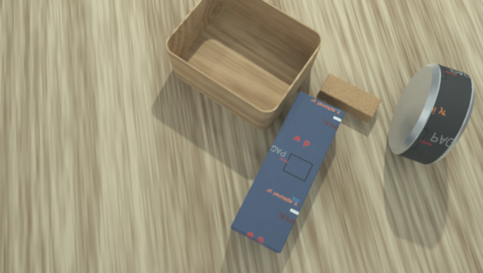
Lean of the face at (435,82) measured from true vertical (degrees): 44
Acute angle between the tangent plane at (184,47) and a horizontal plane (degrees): 90
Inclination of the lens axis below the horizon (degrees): 73
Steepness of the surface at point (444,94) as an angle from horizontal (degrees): 3
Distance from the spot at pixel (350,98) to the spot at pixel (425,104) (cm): 7.9
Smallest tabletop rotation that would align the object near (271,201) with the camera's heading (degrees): 23
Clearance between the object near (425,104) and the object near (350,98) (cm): 1.7
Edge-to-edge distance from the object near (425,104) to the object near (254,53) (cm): 9.1
